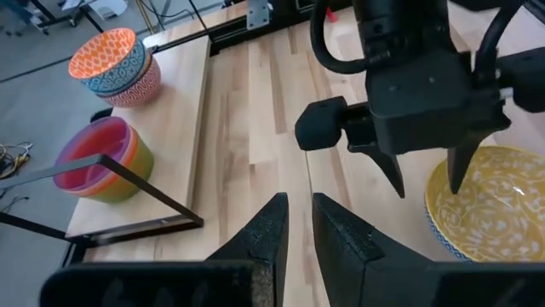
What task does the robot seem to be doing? It seems to be moving or stacking bowls.
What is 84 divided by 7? 12
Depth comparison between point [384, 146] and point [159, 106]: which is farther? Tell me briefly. point [159, 106]
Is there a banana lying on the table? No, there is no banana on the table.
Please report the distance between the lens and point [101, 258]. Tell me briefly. Close to 406 mm.
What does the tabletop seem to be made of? Light-coloured wood
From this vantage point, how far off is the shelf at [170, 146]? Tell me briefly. Roughly 425 mm.
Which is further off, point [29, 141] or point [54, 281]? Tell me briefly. Point [29, 141], it's more distant.
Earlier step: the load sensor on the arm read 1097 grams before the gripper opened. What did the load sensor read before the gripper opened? 1097 grams
